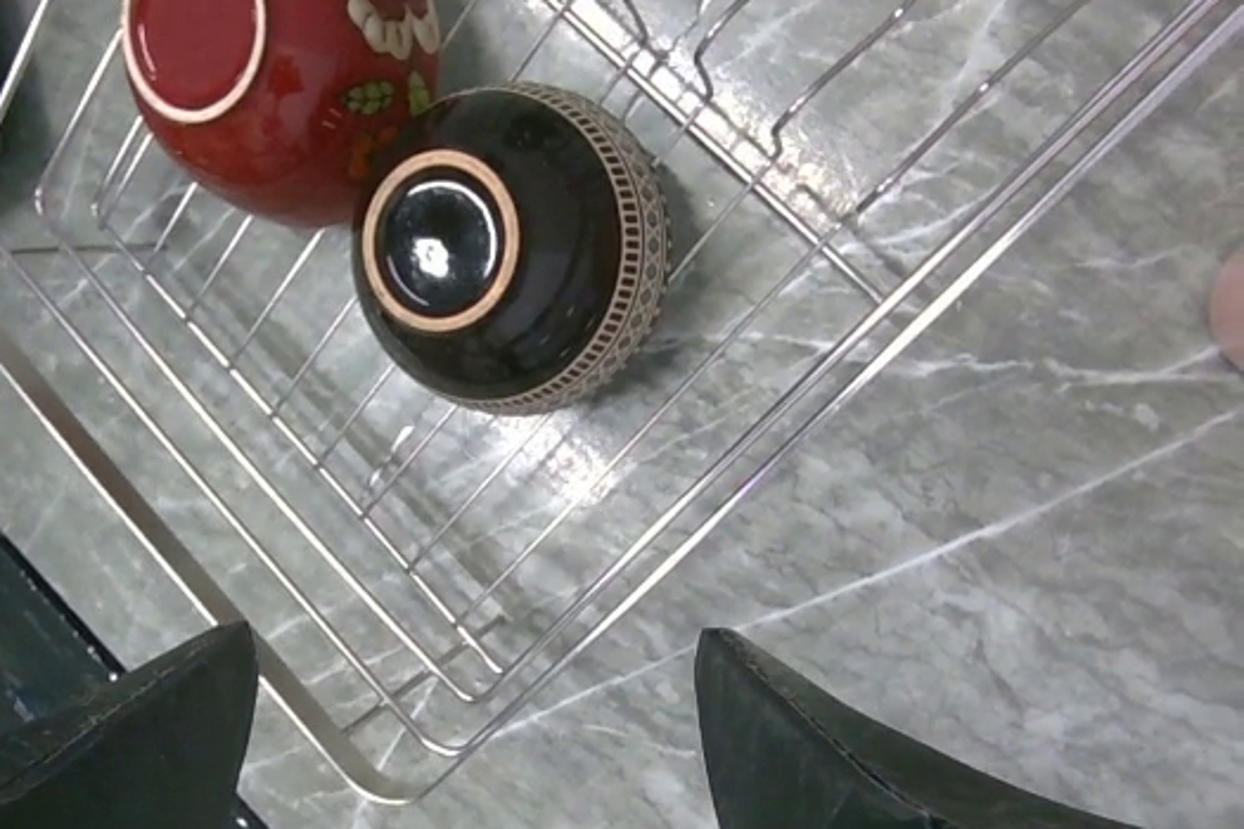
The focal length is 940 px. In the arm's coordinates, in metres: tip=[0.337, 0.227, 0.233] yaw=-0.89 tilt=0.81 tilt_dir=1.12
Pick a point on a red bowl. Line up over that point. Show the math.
Red bowl: at (273, 74)
Where the gripper would land: (735, 493)
Gap right in the picture ≈ -0.133 m
Gap up in the picture ≈ 0.137 m
Picture right, in the arm's axes = (cos(yaw), sin(yaw)) = (cos(-0.89), sin(-0.89)) = (0.629, -0.777)
Picture up, in the arm's axes = (-sin(yaw), cos(yaw)) = (0.777, 0.629)
Move = gap right × picture right + gap up × picture up = -0.133 × (0.629, -0.777) + 0.137 × (0.777, 0.629) = (0.023, 0.190) m
Goal = tip + move = (0.337, 0.227) + (0.023, 0.190) = (0.360, 0.417) m
Distance to move = √(0.023² + 0.190²) = 0.191 m
Already lined up (within 0.02 m)? 0.191 ≥ 0.02, so no
